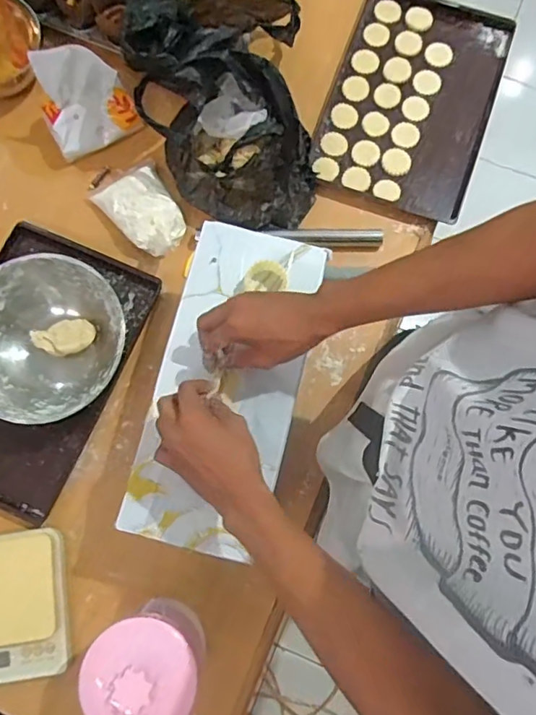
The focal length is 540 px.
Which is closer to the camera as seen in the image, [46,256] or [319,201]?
[46,256]

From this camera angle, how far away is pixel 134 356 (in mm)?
767

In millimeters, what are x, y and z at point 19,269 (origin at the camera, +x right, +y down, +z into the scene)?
(-335, -118, 725)

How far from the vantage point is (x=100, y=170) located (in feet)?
2.713

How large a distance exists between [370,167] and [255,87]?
0.720 feet

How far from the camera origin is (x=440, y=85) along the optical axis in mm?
849

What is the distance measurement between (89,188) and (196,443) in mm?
509

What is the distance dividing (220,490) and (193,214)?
1.509 feet

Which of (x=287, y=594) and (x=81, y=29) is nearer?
(x=287, y=594)

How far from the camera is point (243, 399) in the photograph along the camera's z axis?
24.19 inches

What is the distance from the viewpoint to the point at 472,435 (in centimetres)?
34.0

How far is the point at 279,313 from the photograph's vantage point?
54.4cm

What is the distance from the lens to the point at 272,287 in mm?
648

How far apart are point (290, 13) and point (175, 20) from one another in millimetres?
201

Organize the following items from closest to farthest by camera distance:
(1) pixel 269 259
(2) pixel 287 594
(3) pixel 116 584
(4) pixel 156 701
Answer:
1. (2) pixel 287 594
2. (4) pixel 156 701
3. (1) pixel 269 259
4. (3) pixel 116 584

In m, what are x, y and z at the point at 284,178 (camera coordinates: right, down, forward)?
(0.024, -0.258, 0.773)

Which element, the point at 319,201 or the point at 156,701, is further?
the point at 319,201

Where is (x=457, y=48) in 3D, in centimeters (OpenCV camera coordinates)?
(30.3, -49.5, 86.0)

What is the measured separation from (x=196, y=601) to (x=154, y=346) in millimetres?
360

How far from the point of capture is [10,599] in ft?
2.224

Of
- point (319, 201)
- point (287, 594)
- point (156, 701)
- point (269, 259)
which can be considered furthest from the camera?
point (319, 201)

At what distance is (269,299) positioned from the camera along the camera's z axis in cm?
55.9

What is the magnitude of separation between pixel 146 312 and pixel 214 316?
0.858 ft
